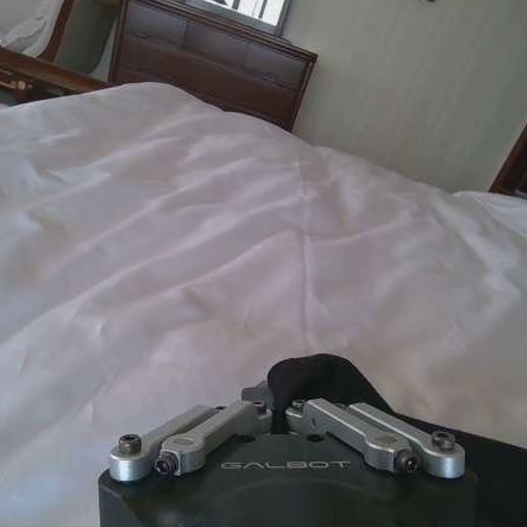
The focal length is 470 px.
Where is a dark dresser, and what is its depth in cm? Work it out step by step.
Location: (242, 69)
Endpoints: (116, 34), (305, 85)
Span in the image = √((305 - 116)² + (85 - 34)²) = 196 px
Real span ≈ 110.5 cm
Depth = focal length × real span / span in the image = 470 × 110.5 / 196 = 265.0 cm
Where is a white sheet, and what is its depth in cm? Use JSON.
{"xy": [92, 265], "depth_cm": 41.0}
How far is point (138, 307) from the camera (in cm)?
36.3
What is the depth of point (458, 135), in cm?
319.7
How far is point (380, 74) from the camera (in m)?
3.05
